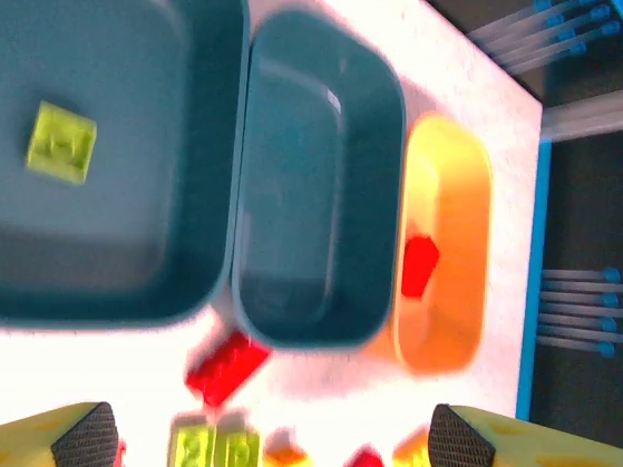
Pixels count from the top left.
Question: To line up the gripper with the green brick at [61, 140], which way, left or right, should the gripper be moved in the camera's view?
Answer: left

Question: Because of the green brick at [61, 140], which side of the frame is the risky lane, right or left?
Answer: left

